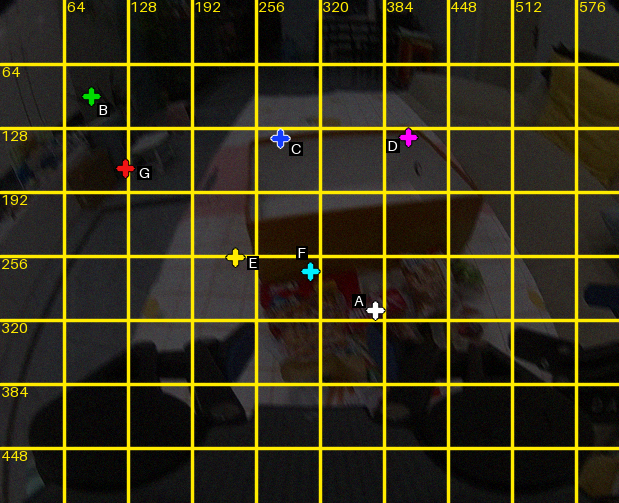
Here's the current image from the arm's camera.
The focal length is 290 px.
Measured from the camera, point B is 140 cm away.
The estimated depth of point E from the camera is 42 cm.
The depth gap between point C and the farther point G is 99 cm.
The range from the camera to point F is 36 cm.
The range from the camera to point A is 32 cm.
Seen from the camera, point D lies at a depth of 47 cm.
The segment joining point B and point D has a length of 225 cm.
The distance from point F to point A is 10 cm.
